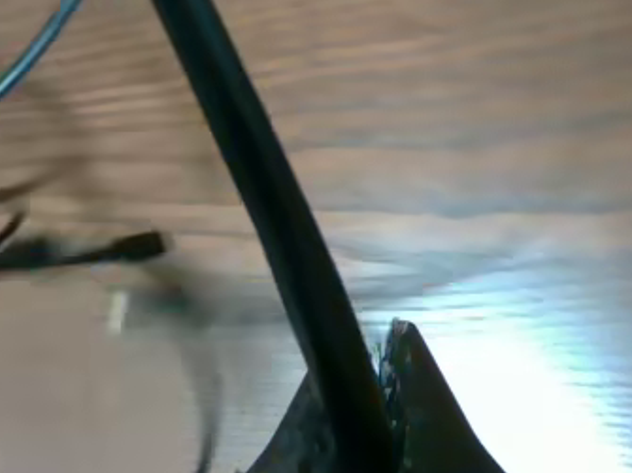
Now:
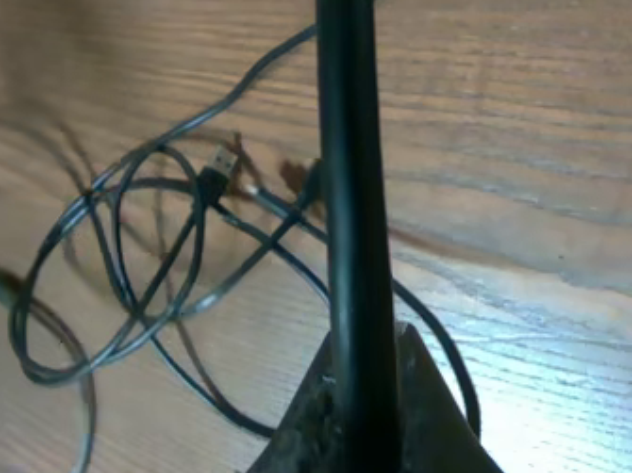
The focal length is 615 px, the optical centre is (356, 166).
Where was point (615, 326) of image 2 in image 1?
[504, 247]
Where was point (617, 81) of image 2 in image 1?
out of view
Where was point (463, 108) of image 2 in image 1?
[297, 66]
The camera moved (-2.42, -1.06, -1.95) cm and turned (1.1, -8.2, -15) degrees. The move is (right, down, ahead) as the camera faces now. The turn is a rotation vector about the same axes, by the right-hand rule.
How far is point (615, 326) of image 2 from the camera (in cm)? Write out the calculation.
Match in image 1: (504, 247)
Lens distortion: small
Without the rotation = (504, 247) rotated by (-1.1, 8.2, 15) degrees = (571, 312)
Disparity in x = 571 - 615 = -44 px
Pixels from centre = 571 - 356 = 215 px
Depth = (focal length * move right - pixels from centre * move ahead) / disparity = (615 * (-2.42) - 215 * (-1.95)) / (-44) = (-1488.3 - (-419.25)) / (-44) = -1069.05 / (-44) = 24.3 cm
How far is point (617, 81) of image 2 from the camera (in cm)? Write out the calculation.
Match in image 1: out of view, so can't triangulate
Depth: about 23.5 cm
